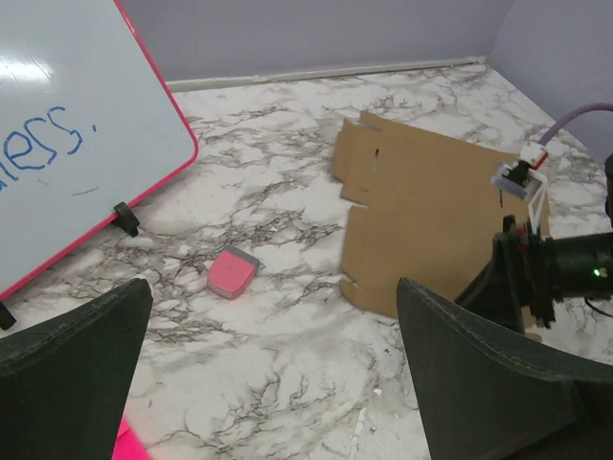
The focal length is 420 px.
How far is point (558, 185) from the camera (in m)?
0.676
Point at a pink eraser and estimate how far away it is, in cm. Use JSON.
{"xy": [233, 268], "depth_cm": 44.6}
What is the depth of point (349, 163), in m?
0.616
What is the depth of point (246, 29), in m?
0.670
